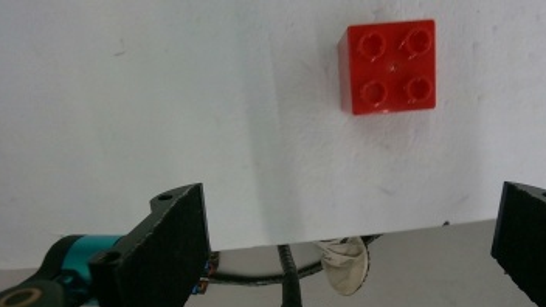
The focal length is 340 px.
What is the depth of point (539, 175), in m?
0.179
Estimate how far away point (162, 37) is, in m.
0.155
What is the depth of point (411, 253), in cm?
77.2
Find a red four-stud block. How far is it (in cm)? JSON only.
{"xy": [390, 65], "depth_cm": 12.2}
